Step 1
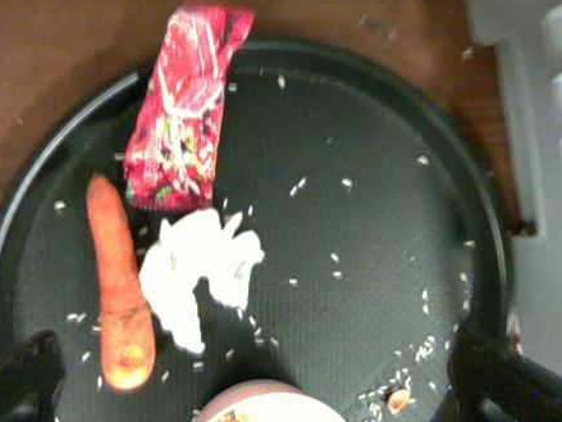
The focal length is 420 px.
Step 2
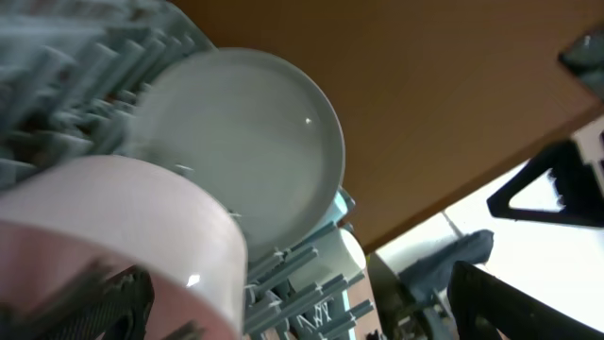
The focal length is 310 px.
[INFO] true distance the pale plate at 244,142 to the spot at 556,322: 24.5 cm
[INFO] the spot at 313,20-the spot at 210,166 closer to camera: the spot at 210,166
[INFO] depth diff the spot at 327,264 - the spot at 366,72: -30.5 cm
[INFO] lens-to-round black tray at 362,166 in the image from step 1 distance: 30.6 cm
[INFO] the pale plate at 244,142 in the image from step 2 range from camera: 27.6 cm
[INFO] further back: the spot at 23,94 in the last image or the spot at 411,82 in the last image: the spot at 411,82 in the last image
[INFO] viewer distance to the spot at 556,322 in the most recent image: 6.0 cm
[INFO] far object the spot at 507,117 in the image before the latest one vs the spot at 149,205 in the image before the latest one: the spot at 507,117 in the image before the latest one
